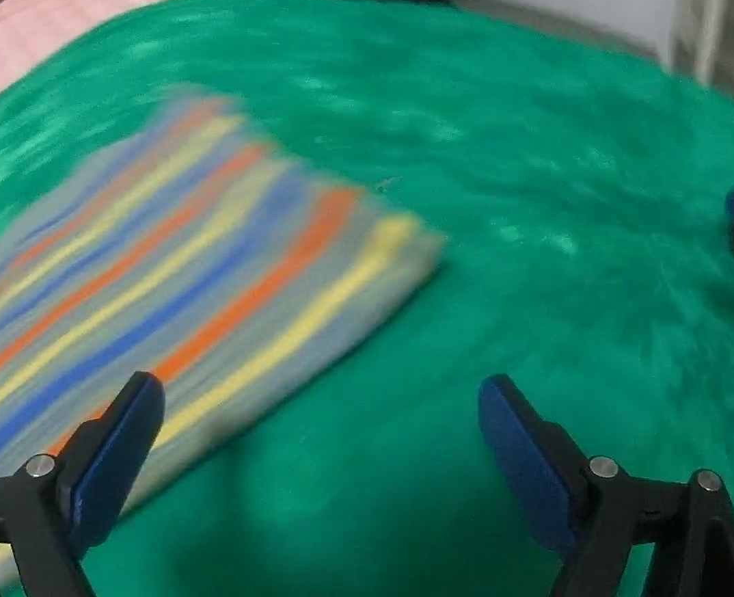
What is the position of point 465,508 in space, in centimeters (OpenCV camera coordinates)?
(3.2, 6.6, 11.8)

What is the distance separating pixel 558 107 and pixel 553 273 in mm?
133

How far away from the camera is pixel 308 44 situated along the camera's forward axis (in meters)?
0.318

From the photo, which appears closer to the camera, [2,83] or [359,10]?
[359,10]

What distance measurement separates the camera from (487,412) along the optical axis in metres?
0.107

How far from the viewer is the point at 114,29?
1.766 feet

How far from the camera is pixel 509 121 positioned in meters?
0.226

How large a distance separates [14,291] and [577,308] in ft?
0.954

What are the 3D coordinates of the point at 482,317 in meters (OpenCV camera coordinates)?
(0.044, 0.008, 0.156)

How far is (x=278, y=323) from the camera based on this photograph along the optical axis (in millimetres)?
158

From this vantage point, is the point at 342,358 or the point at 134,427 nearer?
the point at 134,427

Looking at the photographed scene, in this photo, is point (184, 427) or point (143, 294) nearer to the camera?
point (184, 427)

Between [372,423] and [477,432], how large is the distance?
0.035 metres

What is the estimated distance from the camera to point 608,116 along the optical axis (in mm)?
215

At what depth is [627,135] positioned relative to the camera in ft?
0.667

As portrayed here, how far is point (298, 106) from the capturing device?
0.854 ft

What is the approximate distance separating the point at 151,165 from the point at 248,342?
0.156m
